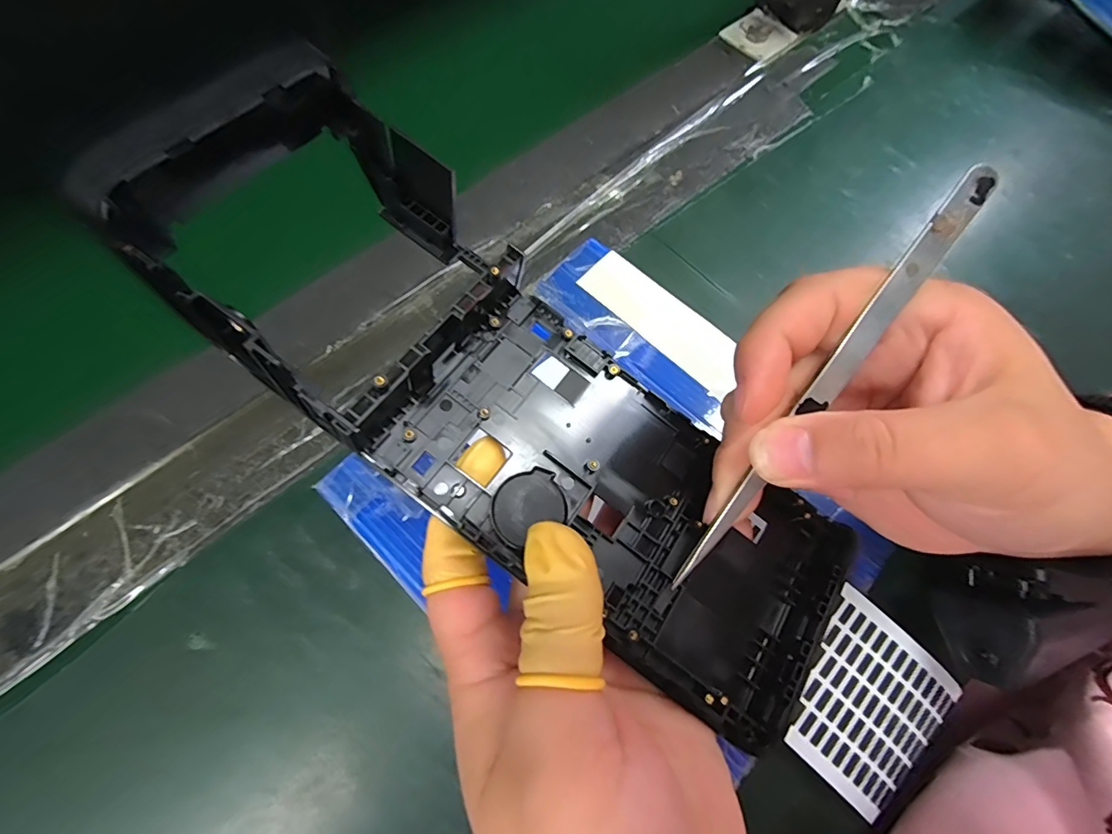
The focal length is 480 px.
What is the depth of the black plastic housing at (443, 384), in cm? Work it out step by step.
Edges: (159, 109), (801, 693)
Physical size across the view: about 25.6 cm
Apparent size = sqrt((801 - 159)^2 + (693 - 109)^2) = 868 px
Distance = focal length * physical size / apparent size = 480 * 25.6 / 868 = 14.2 cm
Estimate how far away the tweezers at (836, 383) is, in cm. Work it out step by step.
Edges: (990, 169), (672, 587)
Physical size across the view: about 14.1 cm
Apparent size = sqrt((990 - 672)^2 + (587 - 169)^2) = 525 px
Distance = focal length * physical size / apparent size = 480 * 14.1 / 525 = 12.9 cm
